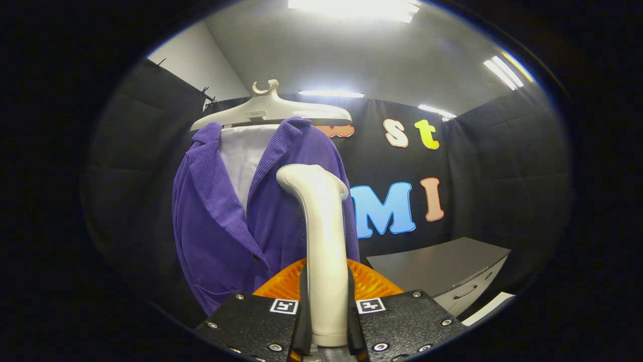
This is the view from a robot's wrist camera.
Query: At what distance from the camera does the point at 372,73 appear? Tell me briefly.
Result: 2098 mm from the camera.
Query: camera to the purple corduroy jacket at pixel 221,216 distance pls
Tell me briefly.
Result: 207 mm.
Query: How far into the scene is the point at 196,159, counting from the camera? Tell me briefly.
Result: Estimated at 203 mm.
